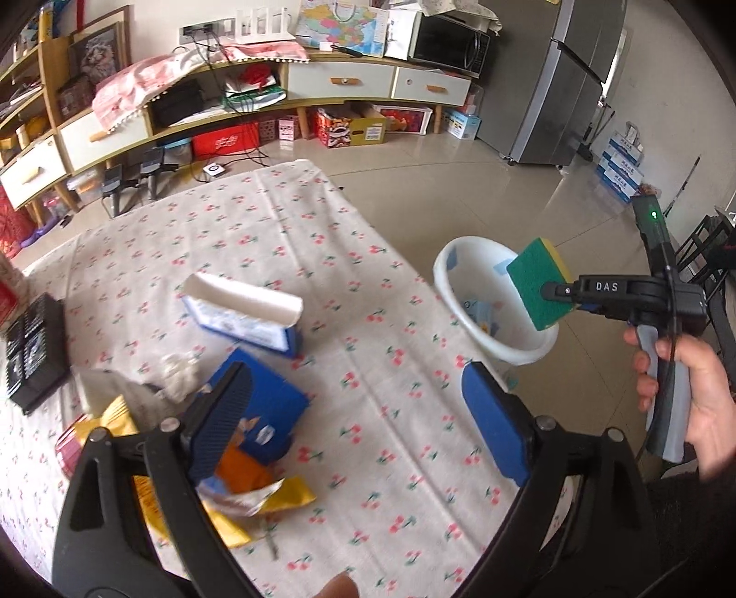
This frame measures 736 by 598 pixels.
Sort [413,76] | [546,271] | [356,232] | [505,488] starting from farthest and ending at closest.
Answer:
[413,76]
[356,232]
[546,271]
[505,488]

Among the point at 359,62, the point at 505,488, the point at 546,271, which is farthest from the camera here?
the point at 359,62

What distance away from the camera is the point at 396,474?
17.2 centimetres

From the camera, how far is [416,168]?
1.077 metres

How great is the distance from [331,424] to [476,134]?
1.782 m

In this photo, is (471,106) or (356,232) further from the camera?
(471,106)

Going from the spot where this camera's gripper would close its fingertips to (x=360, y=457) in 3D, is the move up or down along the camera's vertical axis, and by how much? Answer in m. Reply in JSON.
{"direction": "down", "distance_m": 0.087}

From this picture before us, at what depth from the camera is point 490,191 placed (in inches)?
42.02

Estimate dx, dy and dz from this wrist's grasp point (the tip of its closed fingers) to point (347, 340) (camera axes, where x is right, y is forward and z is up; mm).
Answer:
(-7, 105, -8)

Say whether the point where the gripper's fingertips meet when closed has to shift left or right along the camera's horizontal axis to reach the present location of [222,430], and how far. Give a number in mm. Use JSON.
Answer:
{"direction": "left", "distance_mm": 45}

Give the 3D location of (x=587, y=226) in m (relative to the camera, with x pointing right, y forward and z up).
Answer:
(1.230, 1.102, 0.333)

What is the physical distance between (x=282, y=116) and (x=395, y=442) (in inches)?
49.26

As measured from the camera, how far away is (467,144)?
137.3cm

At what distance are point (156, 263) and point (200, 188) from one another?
0.138m

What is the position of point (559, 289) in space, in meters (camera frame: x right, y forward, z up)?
(0.196, 0.222, 0.000)

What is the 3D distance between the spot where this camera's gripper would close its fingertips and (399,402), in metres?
0.100

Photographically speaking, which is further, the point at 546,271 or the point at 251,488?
the point at 546,271

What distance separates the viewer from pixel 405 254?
75.9cm

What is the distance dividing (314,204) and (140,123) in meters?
0.918

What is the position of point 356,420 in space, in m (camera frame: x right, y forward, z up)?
(0.000, 0.196, -0.098)

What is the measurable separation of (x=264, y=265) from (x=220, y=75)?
107.4cm

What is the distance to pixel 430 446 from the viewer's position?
7.37 inches

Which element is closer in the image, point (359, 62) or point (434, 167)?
point (359, 62)

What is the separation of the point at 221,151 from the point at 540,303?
1.190 meters

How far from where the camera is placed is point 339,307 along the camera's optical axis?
254mm

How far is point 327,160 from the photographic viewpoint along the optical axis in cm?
102.1

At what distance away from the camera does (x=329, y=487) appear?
163 millimetres
